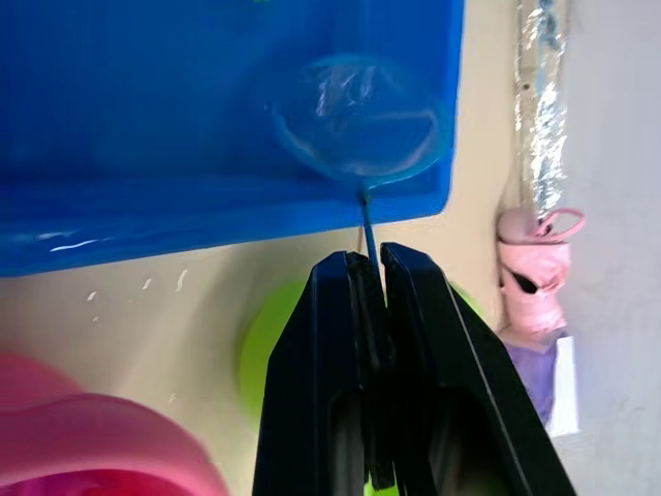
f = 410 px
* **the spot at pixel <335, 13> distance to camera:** 8 inches
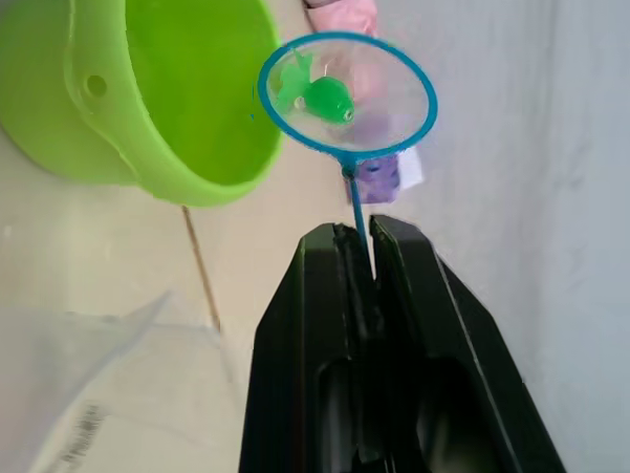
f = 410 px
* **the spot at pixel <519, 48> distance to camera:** 19 inches
